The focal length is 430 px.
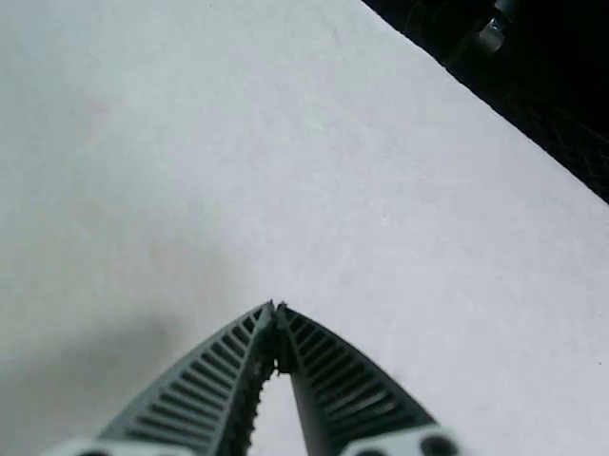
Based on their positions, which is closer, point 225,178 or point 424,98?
point 225,178

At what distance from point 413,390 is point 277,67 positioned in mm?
148

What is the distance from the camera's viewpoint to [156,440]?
7.8 centimetres

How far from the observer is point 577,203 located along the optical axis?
229mm

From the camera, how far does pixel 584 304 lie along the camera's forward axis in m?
0.207

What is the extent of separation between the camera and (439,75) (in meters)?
0.227

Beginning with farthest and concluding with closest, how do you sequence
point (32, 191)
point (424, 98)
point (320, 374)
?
point (424, 98)
point (32, 191)
point (320, 374)

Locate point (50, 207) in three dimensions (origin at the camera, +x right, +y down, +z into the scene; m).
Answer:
(-0.085, -0.007, 0.145)

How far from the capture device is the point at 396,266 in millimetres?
179

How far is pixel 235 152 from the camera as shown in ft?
0.565

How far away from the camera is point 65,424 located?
0.411 feet

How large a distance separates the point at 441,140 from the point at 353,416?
0.528ft

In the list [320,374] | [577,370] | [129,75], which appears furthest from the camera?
[577,370]

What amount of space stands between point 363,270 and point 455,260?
4.6 cm

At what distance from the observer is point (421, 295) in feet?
0.584

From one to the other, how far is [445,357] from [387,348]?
0.026m

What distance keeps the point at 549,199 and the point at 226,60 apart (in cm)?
17.5

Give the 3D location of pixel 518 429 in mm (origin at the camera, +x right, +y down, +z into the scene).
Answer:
(85, 81, 172)

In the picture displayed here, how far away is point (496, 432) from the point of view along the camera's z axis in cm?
16.8

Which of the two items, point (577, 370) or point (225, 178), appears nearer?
point (225, 178)

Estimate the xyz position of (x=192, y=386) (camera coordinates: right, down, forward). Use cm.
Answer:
(-2.4, 3.3, 9.0)

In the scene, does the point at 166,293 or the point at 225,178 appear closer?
the point at 166,293
